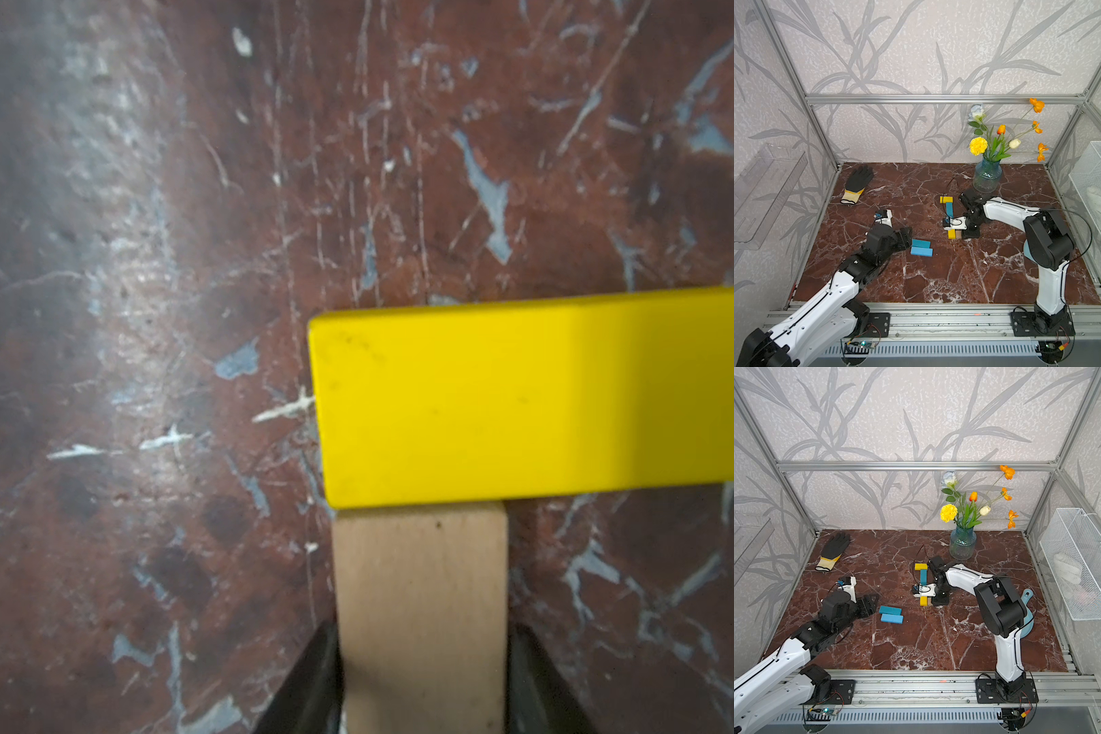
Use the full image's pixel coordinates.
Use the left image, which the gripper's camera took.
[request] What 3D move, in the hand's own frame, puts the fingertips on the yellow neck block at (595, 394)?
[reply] It's 1.1in to the right, 2.1in up and 0.1in forward.
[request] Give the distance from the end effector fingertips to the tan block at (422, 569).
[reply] 1.0in away.
